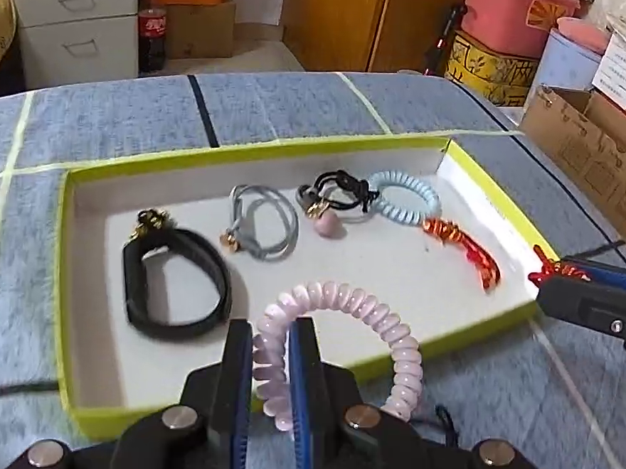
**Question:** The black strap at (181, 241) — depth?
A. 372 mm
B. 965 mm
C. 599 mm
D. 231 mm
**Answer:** D

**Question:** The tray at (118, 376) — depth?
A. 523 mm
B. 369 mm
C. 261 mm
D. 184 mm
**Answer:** D

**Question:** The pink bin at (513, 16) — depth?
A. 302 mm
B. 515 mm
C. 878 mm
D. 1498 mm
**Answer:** C

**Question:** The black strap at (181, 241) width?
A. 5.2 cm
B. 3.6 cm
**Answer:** A

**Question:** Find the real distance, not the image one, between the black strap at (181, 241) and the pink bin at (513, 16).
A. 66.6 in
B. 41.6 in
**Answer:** B

